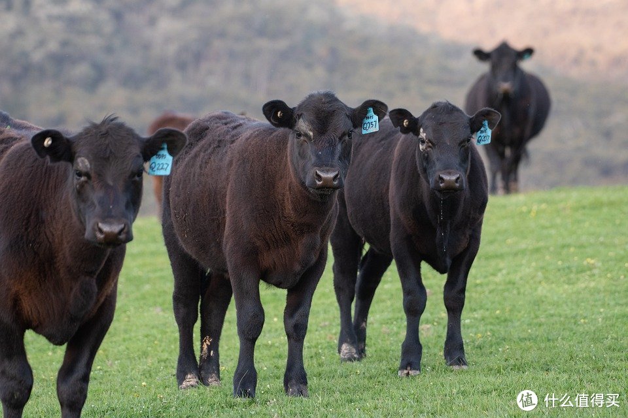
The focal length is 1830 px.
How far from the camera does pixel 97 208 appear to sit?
41.9 ft

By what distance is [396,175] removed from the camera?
19875 millimetres

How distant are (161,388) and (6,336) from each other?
205 inches

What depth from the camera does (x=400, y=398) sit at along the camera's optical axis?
609 inches

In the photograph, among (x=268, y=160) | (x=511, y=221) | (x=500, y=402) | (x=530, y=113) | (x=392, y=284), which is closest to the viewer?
(x=500, y=402)

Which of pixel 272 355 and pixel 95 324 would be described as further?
pixel 272 355

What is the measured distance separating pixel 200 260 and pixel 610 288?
9.10m

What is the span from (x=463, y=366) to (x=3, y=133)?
5033mm

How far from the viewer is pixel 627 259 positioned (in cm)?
2884

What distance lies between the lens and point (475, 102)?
46.2 m

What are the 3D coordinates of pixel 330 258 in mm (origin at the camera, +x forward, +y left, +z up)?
(34812, -305, -951)

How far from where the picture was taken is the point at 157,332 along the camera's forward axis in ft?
87.7

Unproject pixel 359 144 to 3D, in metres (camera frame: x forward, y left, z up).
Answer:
(22.80, -0.57, 0.80)

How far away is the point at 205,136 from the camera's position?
1980 centimetres

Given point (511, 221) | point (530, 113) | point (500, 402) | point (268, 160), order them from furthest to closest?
point (530, 113) > point (511, 221) > point (268, 160) > point (500, 402)

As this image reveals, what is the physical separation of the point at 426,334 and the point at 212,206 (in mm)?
5776

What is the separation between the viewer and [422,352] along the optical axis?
20.6 metres

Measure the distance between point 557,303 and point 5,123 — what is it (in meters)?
10.0

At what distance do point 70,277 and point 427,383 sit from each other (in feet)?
13.2

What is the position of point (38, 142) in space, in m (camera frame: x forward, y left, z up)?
(13.31, 2.00, 0.48)

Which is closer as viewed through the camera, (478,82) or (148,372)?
(148,372)

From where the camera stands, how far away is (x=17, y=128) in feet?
56.7
